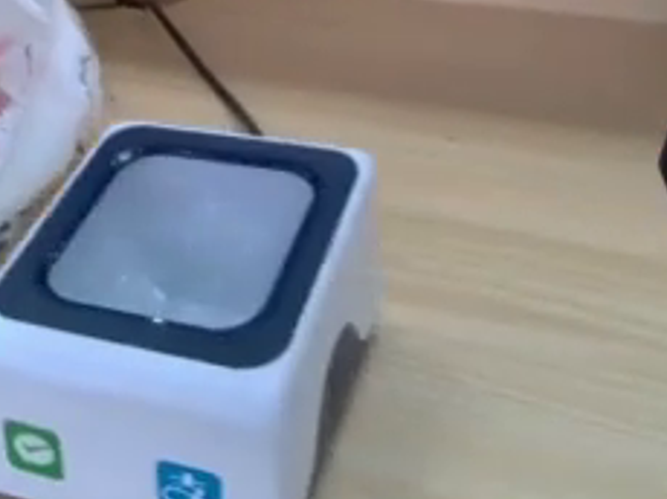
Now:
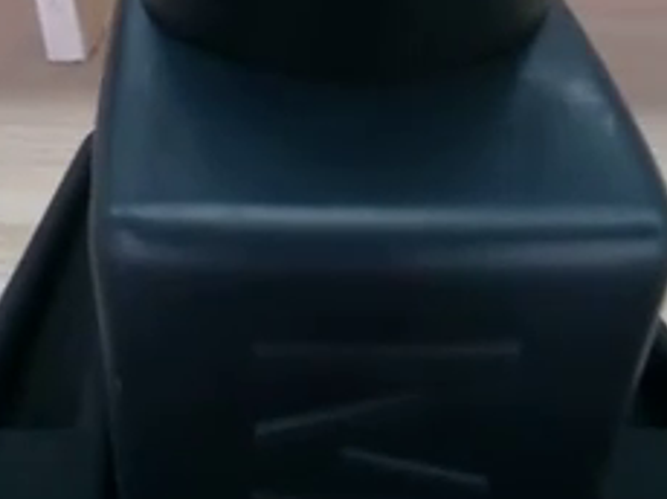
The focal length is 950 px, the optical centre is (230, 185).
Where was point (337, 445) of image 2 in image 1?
moved
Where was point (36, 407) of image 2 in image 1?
on the gripper
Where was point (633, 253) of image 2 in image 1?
on the gripper
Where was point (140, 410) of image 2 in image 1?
on the gripper
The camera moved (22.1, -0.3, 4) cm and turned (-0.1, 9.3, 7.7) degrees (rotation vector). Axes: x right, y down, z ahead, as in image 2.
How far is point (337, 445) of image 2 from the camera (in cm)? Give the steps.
Same point in image 1: it moved, so can't triangulate
Depth by eye ≈ 6.5 cm
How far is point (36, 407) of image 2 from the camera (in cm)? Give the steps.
Same point in image 1: it moves with the camera, so can't triangulate
Depth by eye ≈ 8.1 cm
